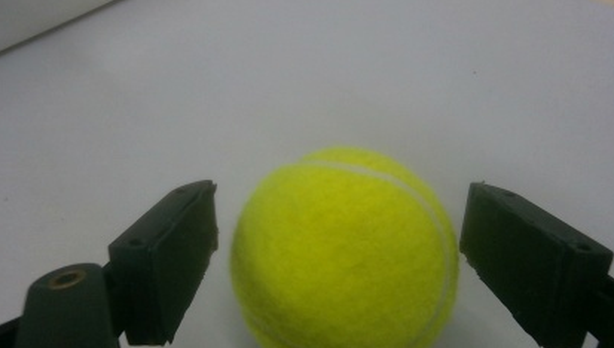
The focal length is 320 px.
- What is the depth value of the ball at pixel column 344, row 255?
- 9.2 centimeters
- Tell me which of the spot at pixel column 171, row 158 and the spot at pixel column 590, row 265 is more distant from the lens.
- the spot at pixel column 171, row 158
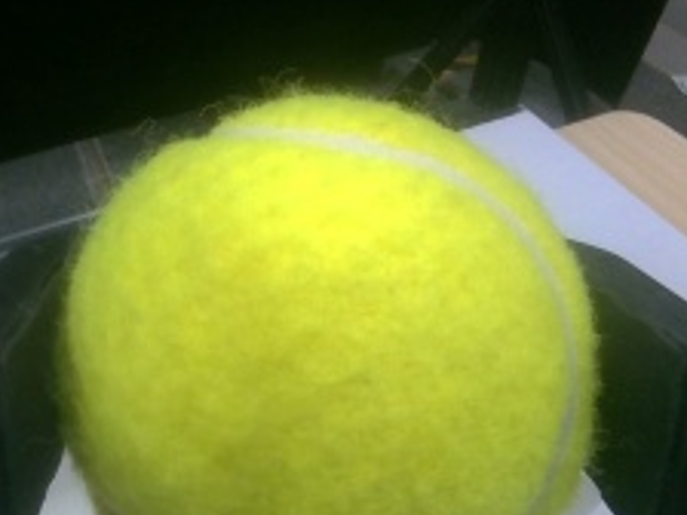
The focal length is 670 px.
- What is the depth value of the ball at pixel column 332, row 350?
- 6.7 centimeters
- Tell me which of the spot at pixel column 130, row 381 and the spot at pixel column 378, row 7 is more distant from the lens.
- the spot at pixel column 378, row 7
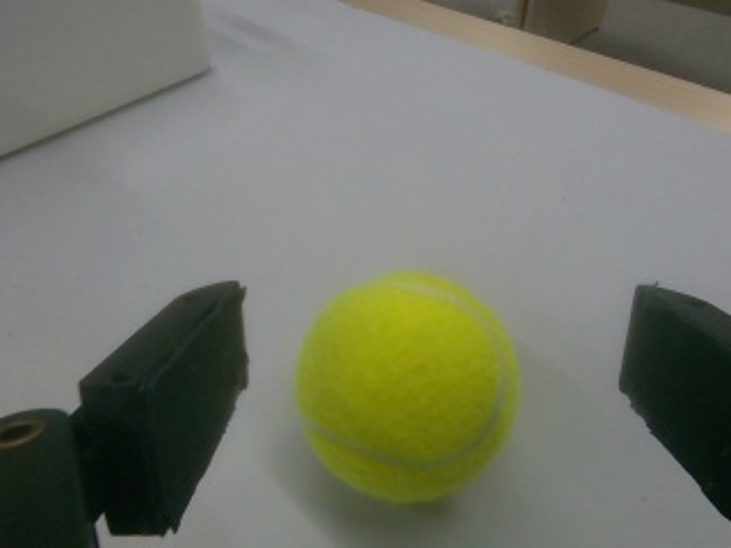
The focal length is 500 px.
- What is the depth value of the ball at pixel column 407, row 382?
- 12.7 centimeters
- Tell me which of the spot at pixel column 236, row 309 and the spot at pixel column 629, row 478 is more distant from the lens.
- the spot at pixel column 629, row 478
